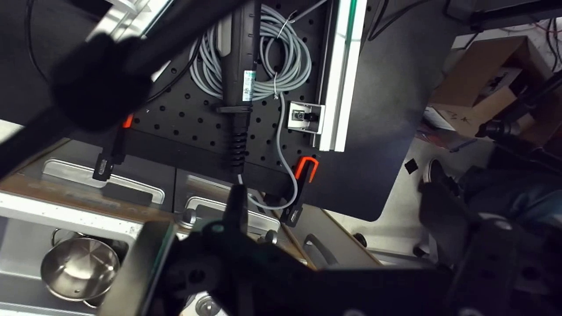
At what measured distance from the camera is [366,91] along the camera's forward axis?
53.3 cm

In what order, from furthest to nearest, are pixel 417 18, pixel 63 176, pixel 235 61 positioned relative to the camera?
pixel 63 176 > pixel 417 18 > pixel 235 61

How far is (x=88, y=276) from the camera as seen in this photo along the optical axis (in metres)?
0.650

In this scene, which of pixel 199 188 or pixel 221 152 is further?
pixel 199 188

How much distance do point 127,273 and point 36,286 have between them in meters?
0.736

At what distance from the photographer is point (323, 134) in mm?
488

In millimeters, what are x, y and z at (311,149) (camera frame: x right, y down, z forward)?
(50, -14, 525)

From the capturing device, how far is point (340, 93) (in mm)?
477

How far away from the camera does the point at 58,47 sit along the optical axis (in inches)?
16.81

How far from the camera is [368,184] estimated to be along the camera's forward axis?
57.4cm

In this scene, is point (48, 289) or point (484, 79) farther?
point (484, 79)

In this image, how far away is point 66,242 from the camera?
623 mm

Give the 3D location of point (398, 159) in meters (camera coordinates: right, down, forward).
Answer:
(0.212, 0.003, 0.578)

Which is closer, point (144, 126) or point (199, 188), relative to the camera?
point (144, 126)

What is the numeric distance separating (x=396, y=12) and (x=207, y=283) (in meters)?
0.533

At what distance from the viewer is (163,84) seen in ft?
1.487

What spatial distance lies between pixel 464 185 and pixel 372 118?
3.428 feet

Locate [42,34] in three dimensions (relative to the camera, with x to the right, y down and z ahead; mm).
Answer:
(-309, -161, 419)

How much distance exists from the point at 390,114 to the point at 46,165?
2.352 feet

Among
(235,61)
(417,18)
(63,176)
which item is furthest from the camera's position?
(63,176)

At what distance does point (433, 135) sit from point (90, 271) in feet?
3.942

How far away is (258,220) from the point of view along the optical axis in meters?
0.809

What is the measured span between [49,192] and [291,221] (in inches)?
18.63
